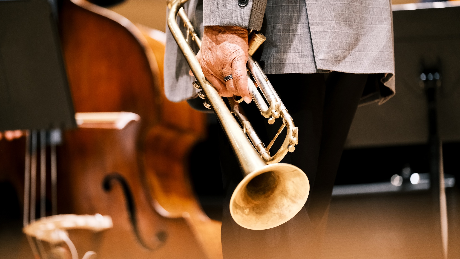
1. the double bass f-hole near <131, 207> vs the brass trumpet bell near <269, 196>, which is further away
the double bass f-hole
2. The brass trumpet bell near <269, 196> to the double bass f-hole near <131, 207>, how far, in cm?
about 68.3 cm
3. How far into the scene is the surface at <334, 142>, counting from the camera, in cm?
about 77.3 cm
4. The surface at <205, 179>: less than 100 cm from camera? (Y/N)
N
